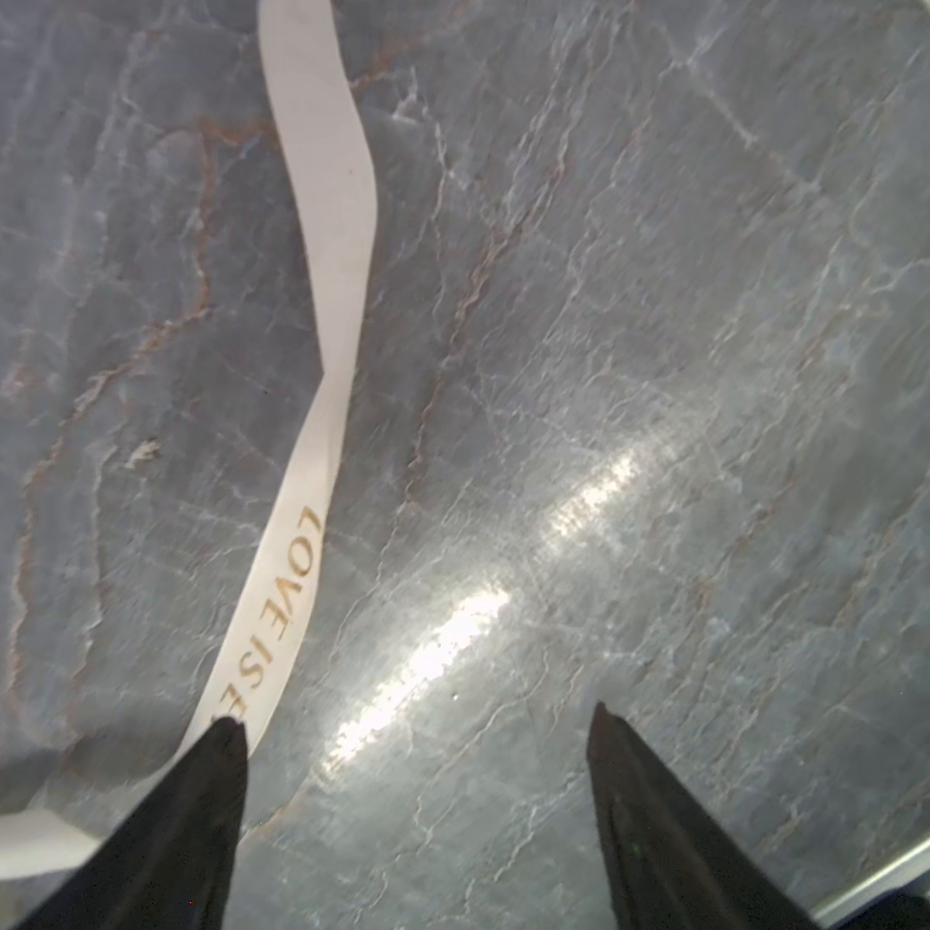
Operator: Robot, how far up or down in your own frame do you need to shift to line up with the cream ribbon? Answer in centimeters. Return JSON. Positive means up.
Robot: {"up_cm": -9.2}
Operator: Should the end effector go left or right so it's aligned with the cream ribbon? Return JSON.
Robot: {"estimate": "left"}
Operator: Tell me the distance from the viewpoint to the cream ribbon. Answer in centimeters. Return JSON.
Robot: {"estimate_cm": 16.6}
